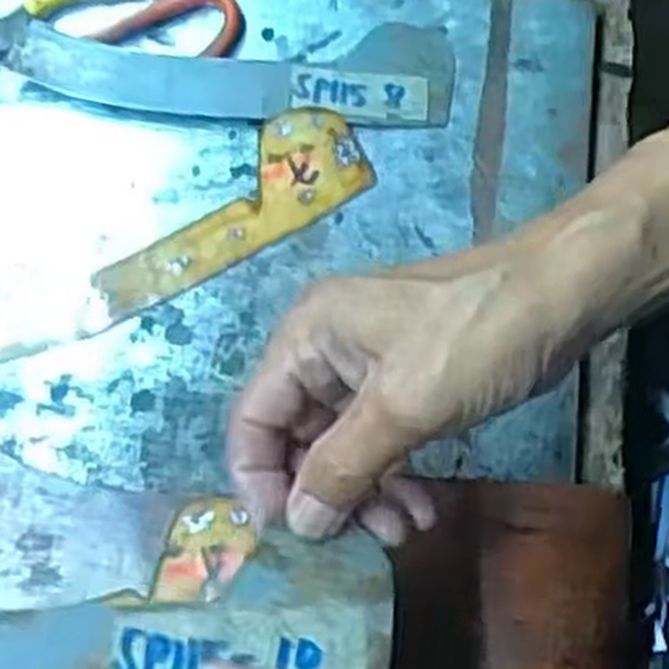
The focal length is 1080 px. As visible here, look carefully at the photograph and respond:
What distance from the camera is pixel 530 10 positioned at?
53.1 cm

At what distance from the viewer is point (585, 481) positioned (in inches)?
17.94

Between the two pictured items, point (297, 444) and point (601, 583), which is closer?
point (297, 444)

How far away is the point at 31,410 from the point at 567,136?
0.900 ft

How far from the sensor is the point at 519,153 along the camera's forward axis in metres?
0.508

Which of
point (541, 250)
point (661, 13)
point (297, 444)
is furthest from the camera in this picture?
point (661, 13)

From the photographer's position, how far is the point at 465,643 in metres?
0.422

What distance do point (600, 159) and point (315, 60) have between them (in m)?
0.148

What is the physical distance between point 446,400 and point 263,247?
18.8cm

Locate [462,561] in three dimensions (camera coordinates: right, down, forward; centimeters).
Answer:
(5.1, 9.0, 43.5)

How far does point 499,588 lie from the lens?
1.415ft

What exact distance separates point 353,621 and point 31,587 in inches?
5.96

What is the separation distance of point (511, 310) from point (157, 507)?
0.193 m

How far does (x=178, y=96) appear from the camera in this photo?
51.6 centimetres

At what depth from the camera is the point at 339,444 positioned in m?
0.342

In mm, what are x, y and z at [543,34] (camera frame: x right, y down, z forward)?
(104, -149, 526)

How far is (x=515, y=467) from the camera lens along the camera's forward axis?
0.455 metres

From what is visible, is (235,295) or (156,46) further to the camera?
(156,46)

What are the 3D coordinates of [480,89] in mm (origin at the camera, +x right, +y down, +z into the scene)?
(71, -119, 517)

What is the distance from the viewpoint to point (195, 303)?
48.9cm

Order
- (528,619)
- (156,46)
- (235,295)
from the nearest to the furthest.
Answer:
(528,619) < (235,295) < (156,46)

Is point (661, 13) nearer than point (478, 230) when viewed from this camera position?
No

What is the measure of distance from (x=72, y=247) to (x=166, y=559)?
0.492 feet
